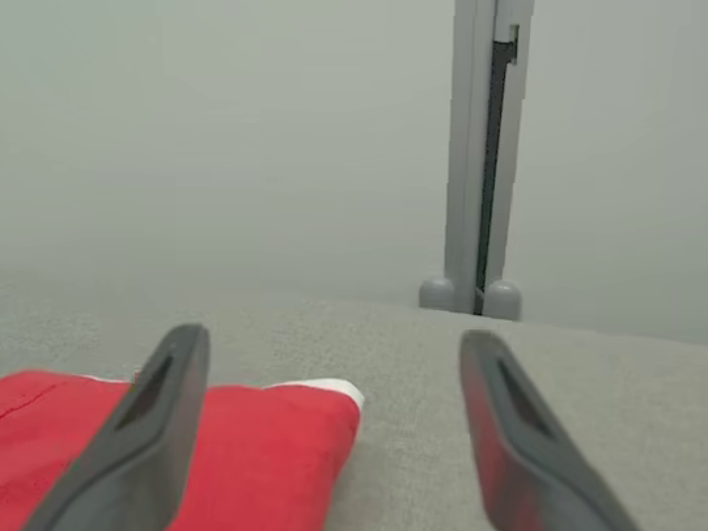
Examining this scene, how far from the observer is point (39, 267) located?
887 mm

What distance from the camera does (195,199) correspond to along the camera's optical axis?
2.500 ft

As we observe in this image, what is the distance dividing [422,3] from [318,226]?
0.834 feet

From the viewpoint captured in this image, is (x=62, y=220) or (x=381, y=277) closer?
(x=381, y=277)

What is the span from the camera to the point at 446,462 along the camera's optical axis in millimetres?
282

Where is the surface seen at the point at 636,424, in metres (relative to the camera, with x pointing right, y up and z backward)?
(0.136, -0.077, -0.306)

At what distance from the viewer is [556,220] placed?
65.0cm

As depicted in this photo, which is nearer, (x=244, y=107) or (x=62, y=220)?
(x=244, y=107)

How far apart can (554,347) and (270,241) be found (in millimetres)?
440

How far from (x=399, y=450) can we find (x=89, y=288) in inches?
11.05

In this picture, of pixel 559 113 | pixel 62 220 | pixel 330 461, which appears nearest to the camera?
pixel 330 461

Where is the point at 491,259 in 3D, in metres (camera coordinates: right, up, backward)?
(0.146, 0.006, -0.690)

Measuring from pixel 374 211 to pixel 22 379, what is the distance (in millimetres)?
479

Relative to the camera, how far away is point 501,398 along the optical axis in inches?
3.55

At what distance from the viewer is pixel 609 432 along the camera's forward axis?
30.2 cm

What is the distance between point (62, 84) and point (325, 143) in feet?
1.063

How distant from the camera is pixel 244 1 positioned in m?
0.641

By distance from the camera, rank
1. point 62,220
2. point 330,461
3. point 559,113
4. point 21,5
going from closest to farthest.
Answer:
point 330,461 → point 559,113 → point 21,5 → point 62,220

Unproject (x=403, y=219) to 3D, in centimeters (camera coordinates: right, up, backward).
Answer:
(5.3, 4.9, -69.2)

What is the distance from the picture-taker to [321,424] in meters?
0.244

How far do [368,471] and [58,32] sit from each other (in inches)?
25.77

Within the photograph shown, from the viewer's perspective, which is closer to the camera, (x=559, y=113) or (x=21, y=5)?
(x=559, y=113)

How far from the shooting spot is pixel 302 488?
0.713 feet
